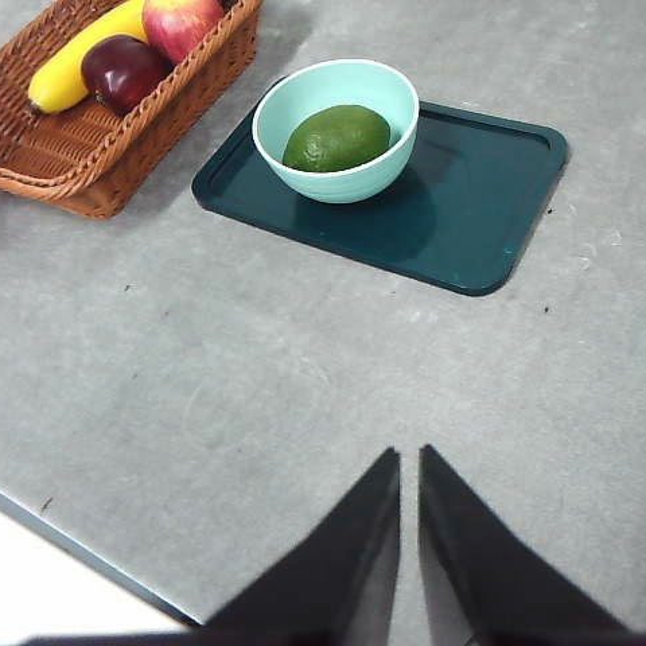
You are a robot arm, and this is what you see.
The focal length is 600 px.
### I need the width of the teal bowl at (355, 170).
11.5 cm.

